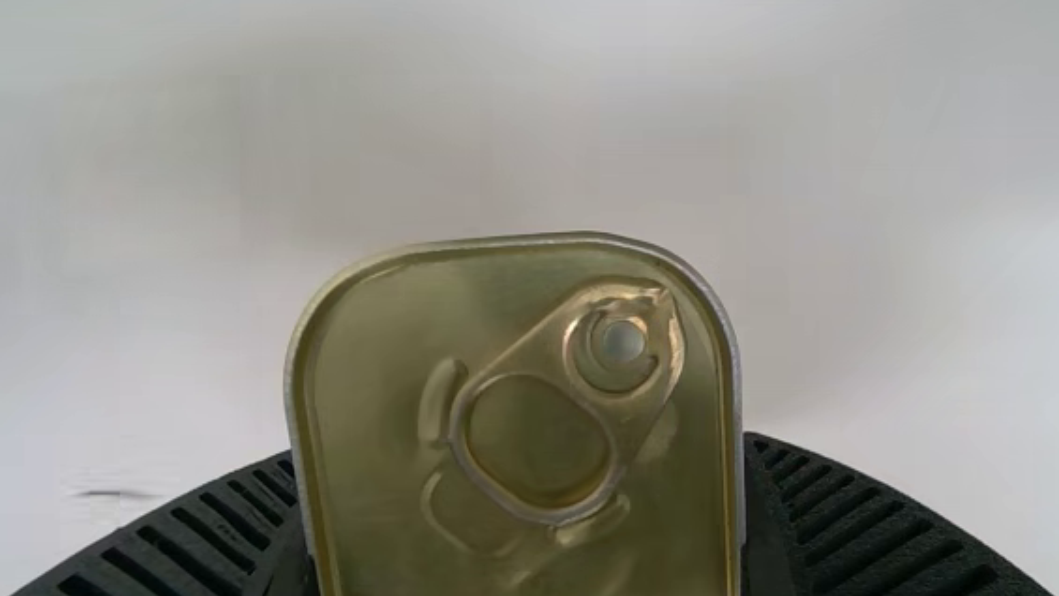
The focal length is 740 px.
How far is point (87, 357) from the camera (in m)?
0.230
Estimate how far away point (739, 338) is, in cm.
22.6
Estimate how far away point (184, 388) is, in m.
0.230
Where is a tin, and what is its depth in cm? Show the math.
Position in the image: (516, 583)
Opposite edges: (314, 553), (743, 541)
Span in pixels = sqrt((743 - 314)^2 + (553 - 541)^2) = 429 px
Actual span ≈ 5.3 cm
Distance from the camera = focal length * actual span / span in pixels = 740 * 5.3 / 429 = 9.1 cm
